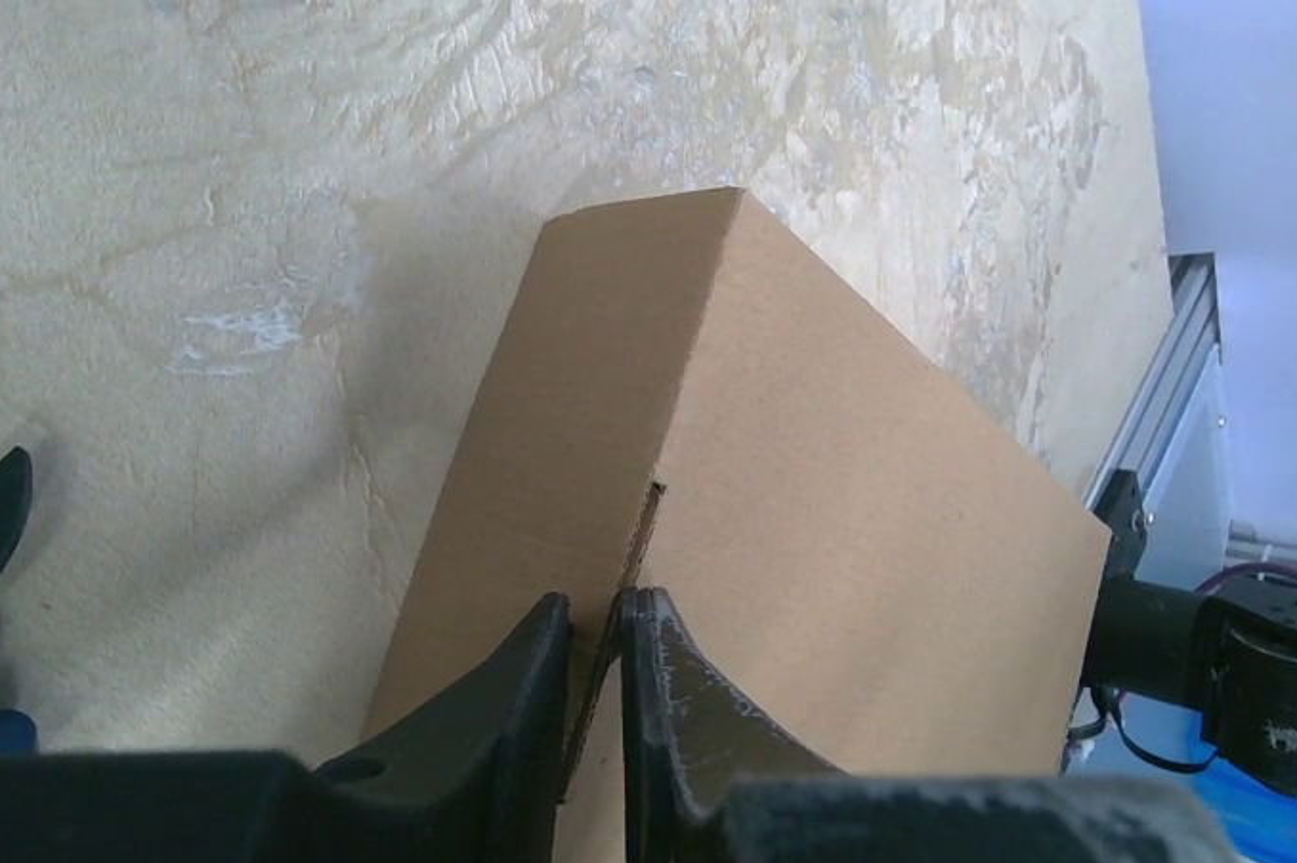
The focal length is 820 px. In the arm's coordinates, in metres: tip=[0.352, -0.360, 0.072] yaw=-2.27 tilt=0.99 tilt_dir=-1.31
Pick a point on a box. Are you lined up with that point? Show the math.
Box: at (724, 449)
Going straight down, the gripper lands at: (606, 600)
Gap right in the image ~ 0.026 m
Gap up in the image ~ 0.026 m
Image right, in the arm's axes = (cos(yaw), sin(yaw)) = (cos(-2.27), sin(-2.27)) = (-0.644, -0.765)
Image up, in the arm's axes = (-sin(yaw), cos(yaw)) = (0.765, -0.644)
Move = gap right * image right + gap up * image up = 0.026 * (-0.644, -0.765) + 0.026 * (0.765, -0.644) = (0.003, -0.037) m
Target = tip + move = (0.352, -0.360) + (0.003, -0.037) = (0.355, -0.397) m
Length of the move = sqrt(0.003**2 + (-0.037)**2) = 0.037 m
Lined up (within 0.02 m)? 0.037 >= 0.02, so no
